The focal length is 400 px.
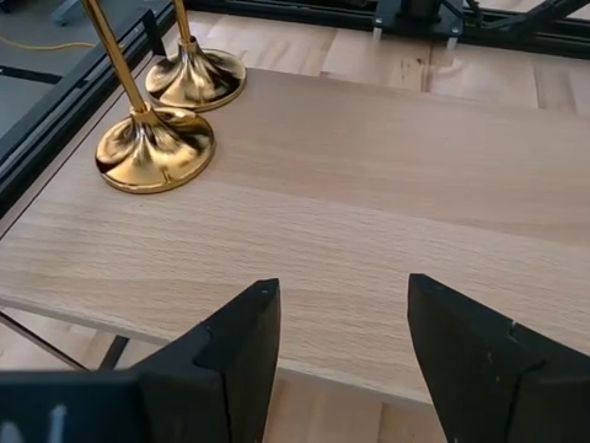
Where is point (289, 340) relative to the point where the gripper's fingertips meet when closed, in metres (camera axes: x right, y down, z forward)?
(-0.017, 0.029, 0.056)

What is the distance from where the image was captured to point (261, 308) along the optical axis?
8.2 centimetres

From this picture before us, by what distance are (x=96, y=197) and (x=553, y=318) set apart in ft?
0.749

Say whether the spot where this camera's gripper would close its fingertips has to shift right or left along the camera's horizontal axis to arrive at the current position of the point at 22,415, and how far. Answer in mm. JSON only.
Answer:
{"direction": "left", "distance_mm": 39}

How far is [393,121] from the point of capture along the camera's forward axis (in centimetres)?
24.2

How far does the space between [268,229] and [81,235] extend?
0.304 ft

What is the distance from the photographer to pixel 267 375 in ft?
0.283

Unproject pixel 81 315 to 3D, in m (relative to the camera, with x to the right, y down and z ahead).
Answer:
(-0.092, 0.041, 0.174)

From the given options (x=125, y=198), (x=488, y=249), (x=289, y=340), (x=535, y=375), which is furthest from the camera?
(x=125, y=198)

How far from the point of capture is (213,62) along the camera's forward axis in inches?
10.70

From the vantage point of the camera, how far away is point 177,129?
224mm

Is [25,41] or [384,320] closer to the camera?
[384,320]

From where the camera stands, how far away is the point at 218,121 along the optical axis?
24.6 cm

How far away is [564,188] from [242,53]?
463mm

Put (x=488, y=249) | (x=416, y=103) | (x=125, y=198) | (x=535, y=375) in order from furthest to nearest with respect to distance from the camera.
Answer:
1. (x=416, y=103)
2. (x=125, y=198)
3. (x=488, y=249)
4. (x=535, y=375)

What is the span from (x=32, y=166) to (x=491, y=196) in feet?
0.812

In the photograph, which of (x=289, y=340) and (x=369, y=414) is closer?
(x=289, y=340)

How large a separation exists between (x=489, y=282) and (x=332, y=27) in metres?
0.525

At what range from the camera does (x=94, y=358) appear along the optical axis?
306mm

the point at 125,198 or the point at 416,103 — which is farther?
the point at 416,103

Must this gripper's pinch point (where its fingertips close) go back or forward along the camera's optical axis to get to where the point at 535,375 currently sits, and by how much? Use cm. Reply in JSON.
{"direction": "back", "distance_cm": 5.3}

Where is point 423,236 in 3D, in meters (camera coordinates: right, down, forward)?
(0.063, 0.008, 0.192)

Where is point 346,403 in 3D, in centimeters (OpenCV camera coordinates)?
(3.7, 13.0, 28.2)

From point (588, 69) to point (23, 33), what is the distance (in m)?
2.772

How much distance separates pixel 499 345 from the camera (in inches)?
2.56

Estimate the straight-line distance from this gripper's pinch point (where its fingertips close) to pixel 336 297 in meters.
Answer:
0.068

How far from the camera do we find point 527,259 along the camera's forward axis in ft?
0.595
